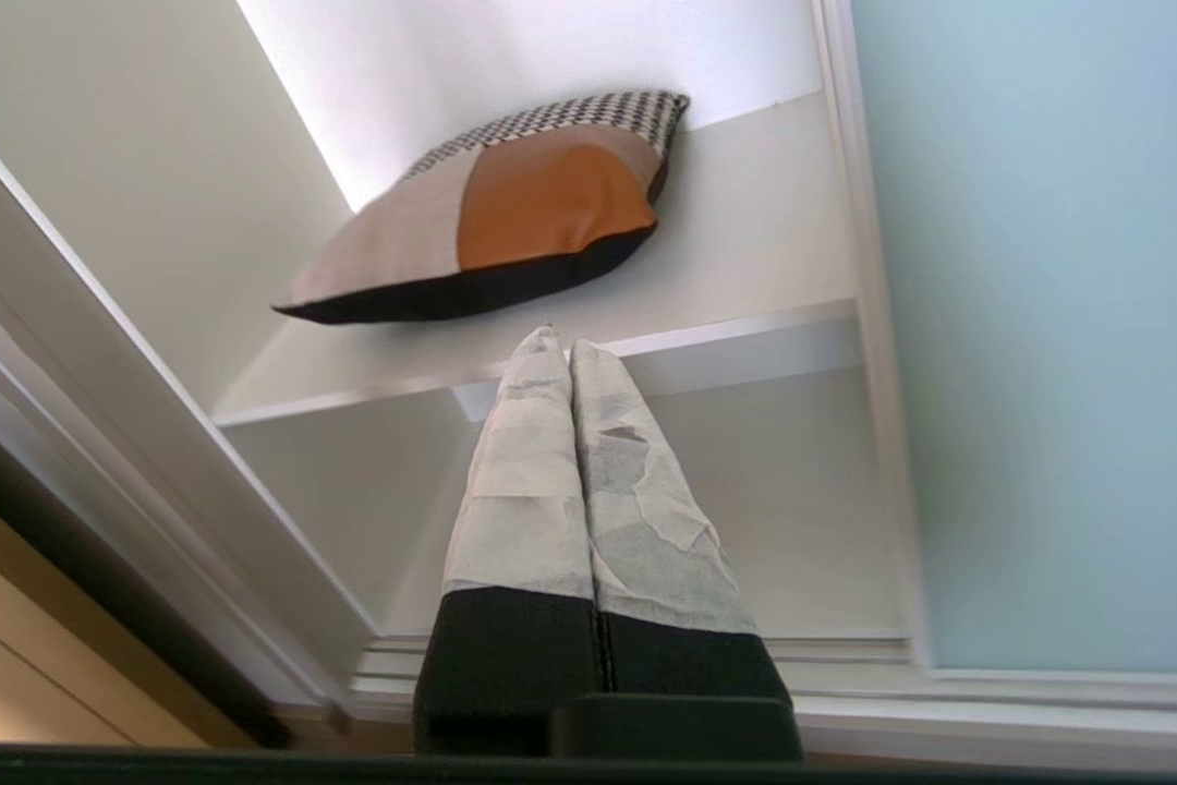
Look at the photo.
[request] In this image, is the tan-brown material located at x=556, y=186 narrower than 12cm?
[reply] no
[request] What is the depth value of the cushion located at x=518, y=214? Tell me briefly.
[reply] Roughly 62.4cm.
